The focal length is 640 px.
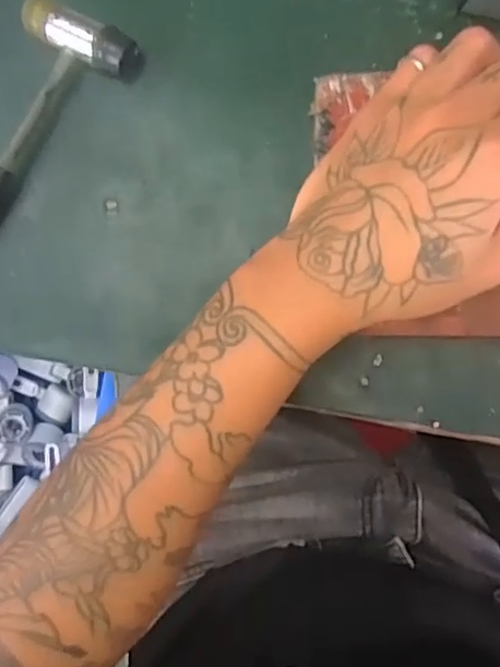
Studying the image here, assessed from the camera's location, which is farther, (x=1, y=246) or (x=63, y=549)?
(x=1, y=246)

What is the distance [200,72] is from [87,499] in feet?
0.772

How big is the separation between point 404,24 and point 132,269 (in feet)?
0.670

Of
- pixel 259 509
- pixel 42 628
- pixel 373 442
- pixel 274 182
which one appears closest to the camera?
pixel 42 628

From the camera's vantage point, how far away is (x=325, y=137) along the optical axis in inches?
12.28

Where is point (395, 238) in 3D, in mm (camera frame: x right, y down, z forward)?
(59, -39, 258)

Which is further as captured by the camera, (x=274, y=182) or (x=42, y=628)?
(x=274, y=182)

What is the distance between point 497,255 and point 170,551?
0.626 ft

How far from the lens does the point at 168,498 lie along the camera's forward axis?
0.935 feet

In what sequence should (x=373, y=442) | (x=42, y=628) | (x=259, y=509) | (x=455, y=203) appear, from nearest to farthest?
(x=455, y=203), (x=42, y=628), (x=259, y=509), (x=373, y=442)

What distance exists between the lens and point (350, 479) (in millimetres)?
491

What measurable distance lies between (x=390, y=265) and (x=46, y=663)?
224 millimetres

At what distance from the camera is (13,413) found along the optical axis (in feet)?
3.383

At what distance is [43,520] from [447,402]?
0.706ft

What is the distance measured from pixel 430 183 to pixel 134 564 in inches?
8.04

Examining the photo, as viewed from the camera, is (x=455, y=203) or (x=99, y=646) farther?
(x=99, y=646)

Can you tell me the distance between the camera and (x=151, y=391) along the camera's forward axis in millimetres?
288

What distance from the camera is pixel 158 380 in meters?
0.288

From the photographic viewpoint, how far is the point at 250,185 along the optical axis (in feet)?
1.171

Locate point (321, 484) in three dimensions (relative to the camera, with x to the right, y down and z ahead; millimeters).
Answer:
(53, 112, 491)

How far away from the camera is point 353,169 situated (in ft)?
0.901

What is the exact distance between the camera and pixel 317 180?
0.292 meters

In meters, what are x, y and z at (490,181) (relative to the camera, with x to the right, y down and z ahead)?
(0.092, -0.058, 0.245)
